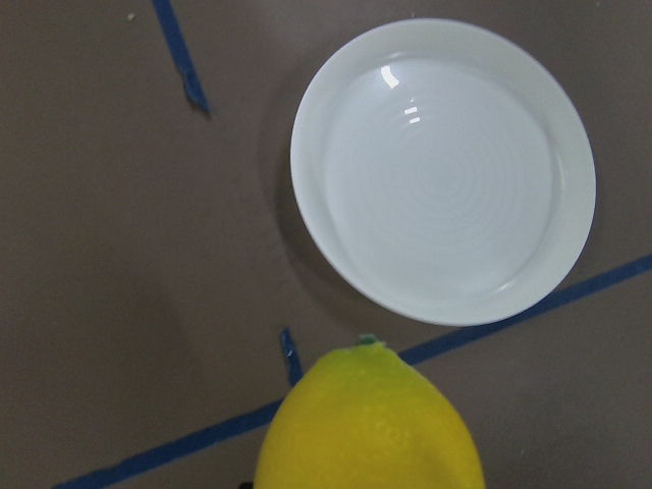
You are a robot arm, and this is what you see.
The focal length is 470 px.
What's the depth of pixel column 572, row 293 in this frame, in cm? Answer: 30.3
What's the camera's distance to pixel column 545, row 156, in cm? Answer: 29.9
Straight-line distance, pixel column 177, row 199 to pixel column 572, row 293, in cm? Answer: 25.0
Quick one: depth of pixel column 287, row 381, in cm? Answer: 26.2
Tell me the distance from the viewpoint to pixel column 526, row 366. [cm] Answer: 29.1
